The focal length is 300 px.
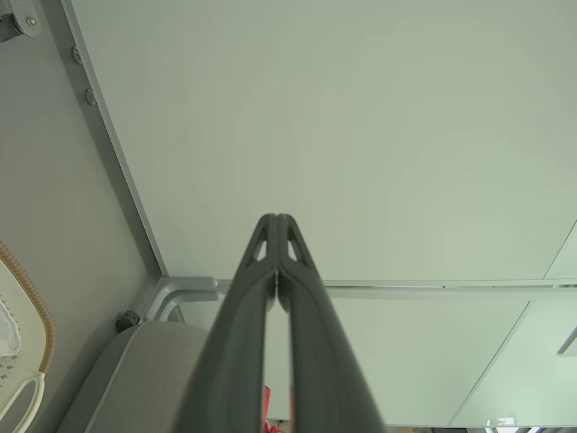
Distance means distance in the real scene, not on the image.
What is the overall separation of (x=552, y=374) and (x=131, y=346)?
1.399 m

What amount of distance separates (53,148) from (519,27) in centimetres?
91.8

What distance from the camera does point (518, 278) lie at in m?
0.861

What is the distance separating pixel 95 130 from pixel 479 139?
0.884 metres

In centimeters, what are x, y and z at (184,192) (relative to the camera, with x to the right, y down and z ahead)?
(-26.6, -6.2, 73.9)

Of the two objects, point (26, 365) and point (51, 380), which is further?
point (51, 380)

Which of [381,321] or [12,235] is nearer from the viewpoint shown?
[12,235]

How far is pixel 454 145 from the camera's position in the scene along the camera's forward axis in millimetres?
641

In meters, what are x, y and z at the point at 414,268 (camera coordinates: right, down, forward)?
(0.355, 0.146, 0.857)

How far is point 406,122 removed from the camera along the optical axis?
24.48 inches

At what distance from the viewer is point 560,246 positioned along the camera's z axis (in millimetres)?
782

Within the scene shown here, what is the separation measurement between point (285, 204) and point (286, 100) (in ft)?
0.843

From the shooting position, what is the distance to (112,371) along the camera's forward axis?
639 millimetres

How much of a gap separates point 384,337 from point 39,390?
92.0 centimetres

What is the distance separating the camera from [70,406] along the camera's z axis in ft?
1.959

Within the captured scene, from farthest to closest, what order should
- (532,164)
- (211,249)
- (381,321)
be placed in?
(381,321)
(211,249)
(532,164)

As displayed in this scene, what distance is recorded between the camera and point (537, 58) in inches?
21.14

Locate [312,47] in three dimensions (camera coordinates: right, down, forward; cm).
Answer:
(4.7, -32.2, 54.9)

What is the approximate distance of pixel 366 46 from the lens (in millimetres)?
543

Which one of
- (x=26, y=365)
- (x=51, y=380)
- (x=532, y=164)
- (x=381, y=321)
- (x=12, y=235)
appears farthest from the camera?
(x=381, y=321)

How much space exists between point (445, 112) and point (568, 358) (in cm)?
102.3

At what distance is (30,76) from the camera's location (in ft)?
1.646

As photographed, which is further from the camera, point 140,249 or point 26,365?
point 140,249
